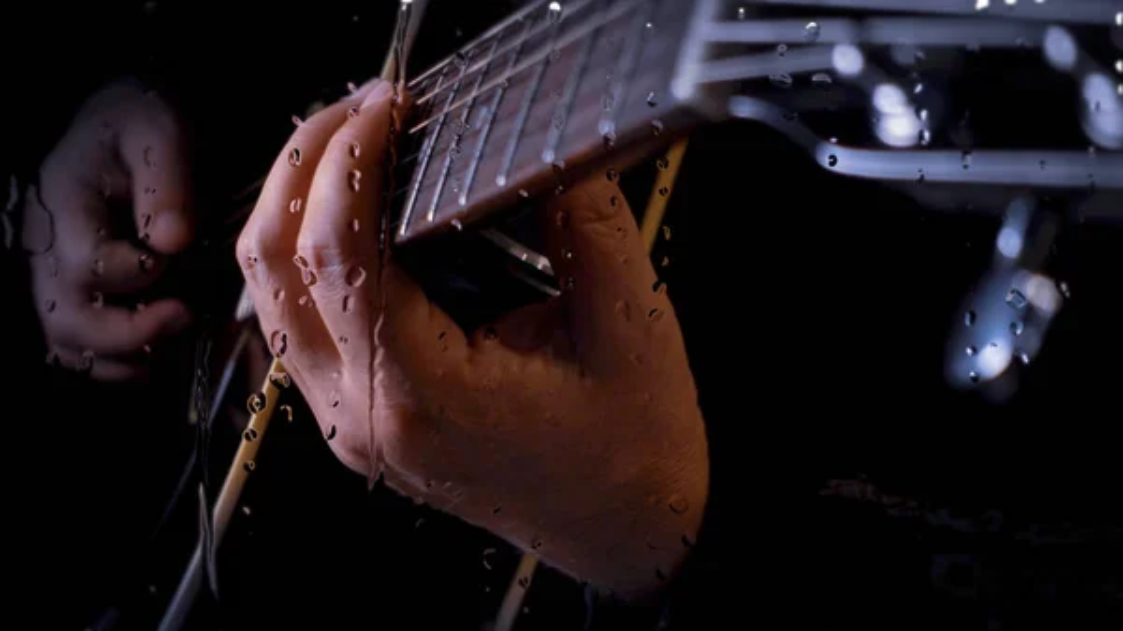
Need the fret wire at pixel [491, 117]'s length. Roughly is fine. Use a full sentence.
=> Lengthwise, the fret wire at pixel [491, 117] comes in at around 5 cm.
